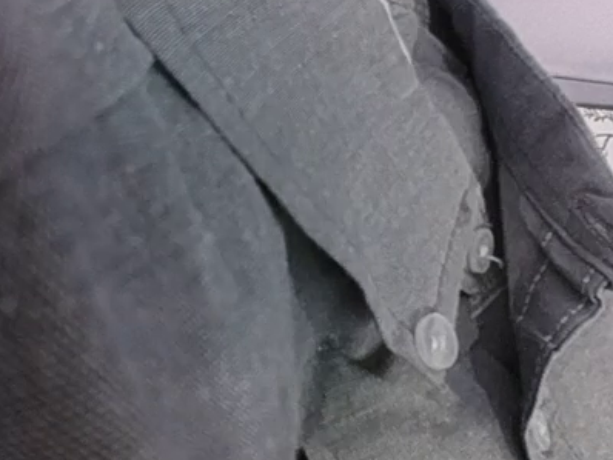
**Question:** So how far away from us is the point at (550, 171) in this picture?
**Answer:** 14.6cm.

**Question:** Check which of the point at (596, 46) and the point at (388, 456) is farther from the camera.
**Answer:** The point at (596, 46).

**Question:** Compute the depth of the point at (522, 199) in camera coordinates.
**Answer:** 14.8cm.

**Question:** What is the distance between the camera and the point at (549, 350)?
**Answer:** 13.4cm.

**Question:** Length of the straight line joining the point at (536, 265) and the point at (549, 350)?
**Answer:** 2.4cm.

